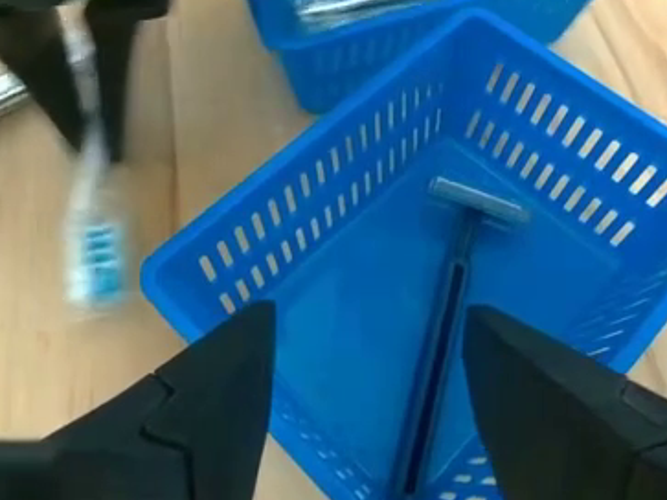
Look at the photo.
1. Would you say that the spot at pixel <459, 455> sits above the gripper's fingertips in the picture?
No.
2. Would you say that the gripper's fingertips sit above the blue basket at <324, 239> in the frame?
No.
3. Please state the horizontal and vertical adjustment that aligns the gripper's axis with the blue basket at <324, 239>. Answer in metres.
Go 0.011 metres left and 0.031 metres down.
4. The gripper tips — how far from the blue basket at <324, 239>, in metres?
0.119 metres, roughly.
